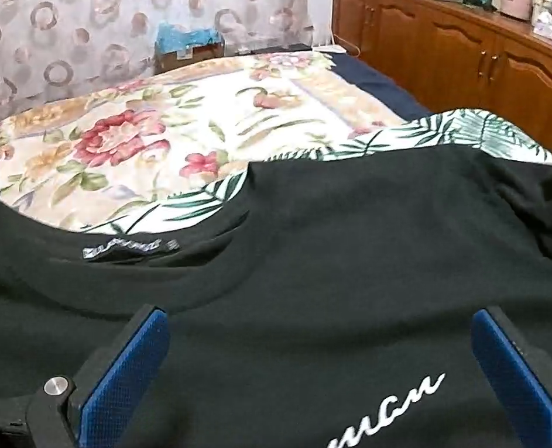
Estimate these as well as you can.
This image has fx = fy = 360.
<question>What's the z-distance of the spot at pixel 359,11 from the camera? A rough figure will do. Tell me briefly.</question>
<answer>Approximately 1.64 m.</answer>
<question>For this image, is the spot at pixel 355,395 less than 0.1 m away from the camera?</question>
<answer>No.</answer>
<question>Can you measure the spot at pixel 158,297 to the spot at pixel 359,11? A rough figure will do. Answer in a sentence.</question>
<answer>My estimate is 1.94 m.</answer>
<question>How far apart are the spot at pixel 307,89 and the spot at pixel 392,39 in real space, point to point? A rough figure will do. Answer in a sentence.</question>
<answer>The distance is about 0.84 m.</answer>
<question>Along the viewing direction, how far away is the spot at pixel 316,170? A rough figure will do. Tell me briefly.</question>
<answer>About 0.25 m from the camera.</answer>
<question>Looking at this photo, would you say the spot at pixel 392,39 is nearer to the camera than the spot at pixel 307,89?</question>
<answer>No.</answer>
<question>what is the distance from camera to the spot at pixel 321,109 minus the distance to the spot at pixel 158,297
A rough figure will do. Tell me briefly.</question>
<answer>Close to 0.74 m.</answer>
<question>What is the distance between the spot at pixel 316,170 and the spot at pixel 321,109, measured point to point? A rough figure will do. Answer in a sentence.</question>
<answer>That's roughly 0.71 m.</answer>
